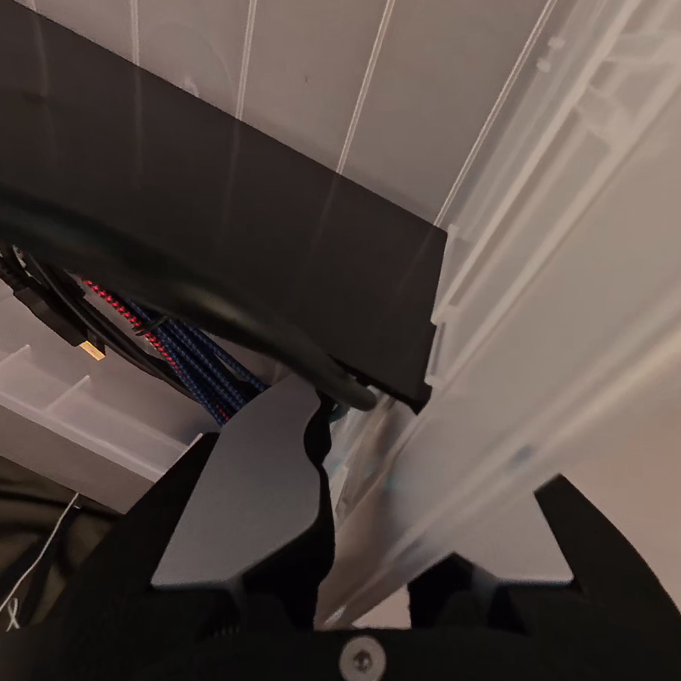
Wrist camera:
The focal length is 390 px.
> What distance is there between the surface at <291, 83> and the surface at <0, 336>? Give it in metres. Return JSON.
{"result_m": 0.184}
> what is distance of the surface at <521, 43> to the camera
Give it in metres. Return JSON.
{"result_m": 0.100}
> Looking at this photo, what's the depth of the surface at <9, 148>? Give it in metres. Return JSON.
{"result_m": 0.088}
